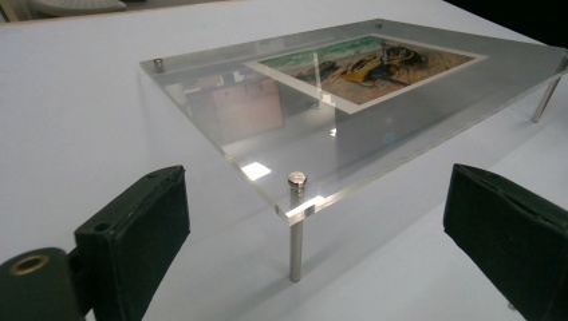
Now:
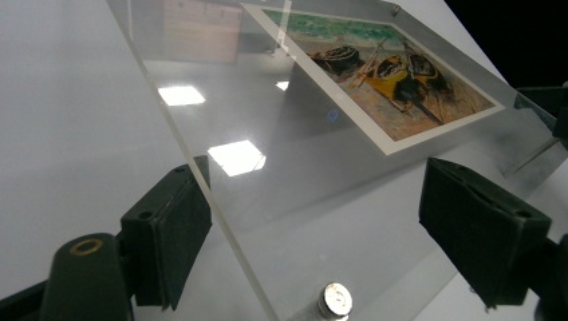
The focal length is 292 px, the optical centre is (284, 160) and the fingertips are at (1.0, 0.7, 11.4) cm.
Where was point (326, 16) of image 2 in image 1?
[309, 49]
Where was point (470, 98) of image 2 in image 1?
[446, 60]
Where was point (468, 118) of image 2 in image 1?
[439, 74]
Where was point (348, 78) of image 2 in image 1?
[324, 80]
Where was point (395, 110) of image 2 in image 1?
[364, 87]
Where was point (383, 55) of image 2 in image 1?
[359, 57]
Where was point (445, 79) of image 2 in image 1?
[420, 55]
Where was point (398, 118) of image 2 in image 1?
[365, 91]
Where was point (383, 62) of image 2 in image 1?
[358, 61]
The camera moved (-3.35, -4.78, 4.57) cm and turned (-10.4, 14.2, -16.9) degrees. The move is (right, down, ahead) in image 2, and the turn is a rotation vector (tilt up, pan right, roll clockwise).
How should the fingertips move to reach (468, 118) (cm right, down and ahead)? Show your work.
Match in image 1: (439, 74)
Lens distortion: small
Corrected for the turn = (439, 74) rotated by (10.4, -14.2, 16.9) degrees = (386, 63)
Disparity in x = 386 - 468 = -82 px
Pixels from centre = 386 - 284 = 102 px
Depth = (focal length × move right - pixels from centre × move ahead) / disparity = (292 × (-3.35) - 102 × 4.57) / (-82) = (-978.2 - 466.14) / (-82) = -1444.34 / (-82) = 17.6 cm
Right of the camera = (x - centre x) × depth / focal length = (468 - 284) × 17.6 / 292 = 11.1 cm
Down from the camera = (y - centre y) × depth / focal length = (118 - 160) × 17.6 / 292 = -2.5 cm
From the fingertips = (right, down, depth) - fingertips = (11.1, -2.5, 17.6) - (1.0, 0.7, 11.4) = (10.1, -3.2, 6.2) cm
Between the fingers? no
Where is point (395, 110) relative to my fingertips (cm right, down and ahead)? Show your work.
Match in image 1: (364, 87)
Lens distortion: small
Corrected for the turn = (364, 87) rotated by (10.4, -14.2, 16.9) degrees = (318, 50)
Disparity in x = 318 - 395 = -77 px
Pixels from centre = 318 - 284 = 34 px
Depth = (focal length × move right - pixels from centre × move ahead) / disparity = (292 × (-3.35) - 34 × 4.57) / (-77) = (-978.2 - 155.38) / (-77) = -1133.58 / (-77) = 14.7 cm
Right of the camera = (x - centre x) × depth / focal length = (395 - 284) × 14.7 / 292 = 5.6 cm
Down from the camera = (y - centre y) × depth / focal length = (110 - 160) × 14.7 / 292 = -2.5 cm
From the fingertips = (right, down, depth) - fingertips = (5.6, -2.5, 14.7) - (1.0, 0.7, 11.4) = (4.6, -3.2, 3.3) cm
Between the fingers? no
